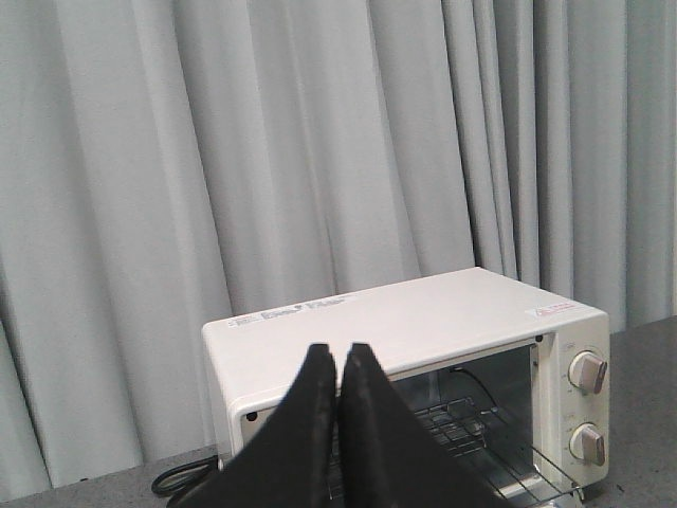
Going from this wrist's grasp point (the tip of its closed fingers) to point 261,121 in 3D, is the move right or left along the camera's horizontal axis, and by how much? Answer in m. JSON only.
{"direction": "left", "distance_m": 0.096}

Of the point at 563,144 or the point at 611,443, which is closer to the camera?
the point at 611,443

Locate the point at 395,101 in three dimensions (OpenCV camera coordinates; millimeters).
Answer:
(79, -187, 740)

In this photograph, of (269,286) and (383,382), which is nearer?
(383,382)

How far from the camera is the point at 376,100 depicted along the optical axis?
0.685m

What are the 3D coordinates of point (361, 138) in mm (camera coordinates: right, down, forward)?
(30, -127, 699)

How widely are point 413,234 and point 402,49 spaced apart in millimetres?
266

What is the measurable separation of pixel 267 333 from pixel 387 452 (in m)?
0.450

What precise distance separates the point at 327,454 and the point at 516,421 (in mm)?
526

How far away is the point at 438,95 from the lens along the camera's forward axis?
760 mm

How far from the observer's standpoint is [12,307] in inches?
23.34

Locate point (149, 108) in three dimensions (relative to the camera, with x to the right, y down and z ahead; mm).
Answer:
(-223, -147, 618)

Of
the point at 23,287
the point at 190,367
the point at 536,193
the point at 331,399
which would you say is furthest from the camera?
the point at 536,193

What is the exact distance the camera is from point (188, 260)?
0.638 meters

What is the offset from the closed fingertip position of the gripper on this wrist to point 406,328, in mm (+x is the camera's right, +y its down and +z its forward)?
(64, 58, 378)

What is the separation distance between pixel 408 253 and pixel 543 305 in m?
0.259

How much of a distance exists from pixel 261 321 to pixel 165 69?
1.016 ft

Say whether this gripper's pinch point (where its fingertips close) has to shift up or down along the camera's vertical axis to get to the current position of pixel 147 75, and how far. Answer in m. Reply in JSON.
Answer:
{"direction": "up", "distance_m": 0.213}

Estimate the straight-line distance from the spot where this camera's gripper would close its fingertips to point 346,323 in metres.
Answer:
0.408

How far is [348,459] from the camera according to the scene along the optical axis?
91 mm

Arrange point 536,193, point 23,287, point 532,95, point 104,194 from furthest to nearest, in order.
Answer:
point 536,193 > point 532,95 > point 104,194 > point 23,287

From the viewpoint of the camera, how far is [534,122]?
0.831 m

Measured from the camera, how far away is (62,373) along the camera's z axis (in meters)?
0.619

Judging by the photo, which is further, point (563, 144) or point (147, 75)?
point (563, 144)

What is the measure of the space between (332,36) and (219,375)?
0.447 m

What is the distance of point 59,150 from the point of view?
1.960ft

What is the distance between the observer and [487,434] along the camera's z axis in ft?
1.875
